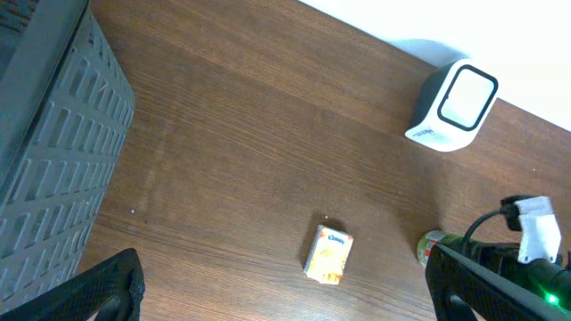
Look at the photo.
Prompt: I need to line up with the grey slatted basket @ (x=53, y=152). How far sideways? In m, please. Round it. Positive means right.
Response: -0.16

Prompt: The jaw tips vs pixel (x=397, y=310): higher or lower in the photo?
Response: higher

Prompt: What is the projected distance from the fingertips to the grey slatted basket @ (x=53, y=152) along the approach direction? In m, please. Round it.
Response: 0.10

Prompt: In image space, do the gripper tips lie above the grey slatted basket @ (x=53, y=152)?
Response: no

